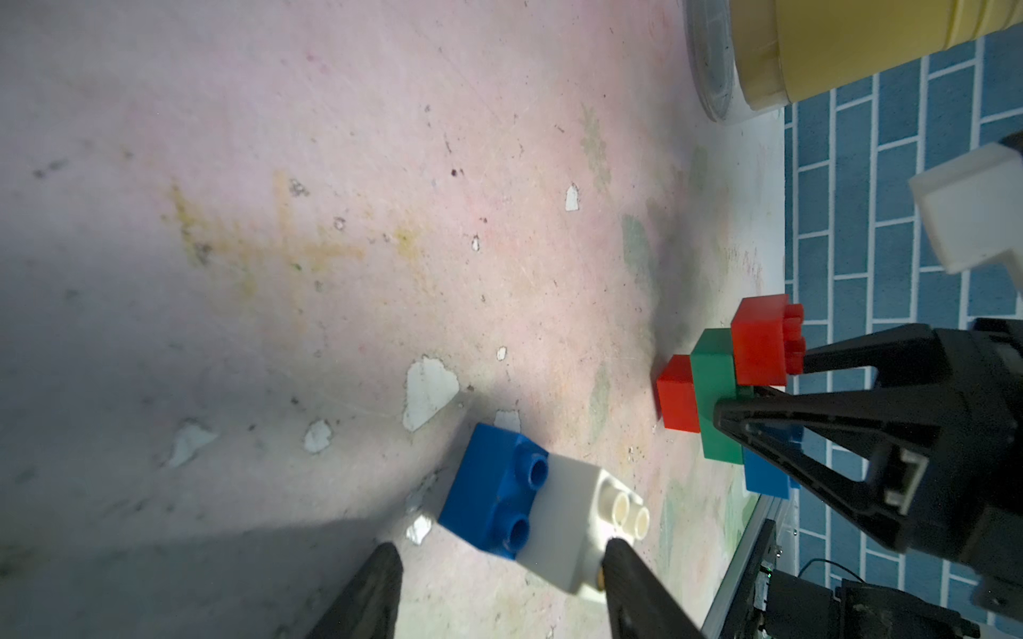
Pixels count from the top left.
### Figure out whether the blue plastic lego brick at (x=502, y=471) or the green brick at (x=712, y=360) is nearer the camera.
The blue plastic lego brick sits closer.

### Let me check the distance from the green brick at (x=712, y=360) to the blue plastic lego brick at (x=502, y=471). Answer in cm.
It comes to 13 centimetres.

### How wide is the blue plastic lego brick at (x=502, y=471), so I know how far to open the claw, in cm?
2 centimetres wide.

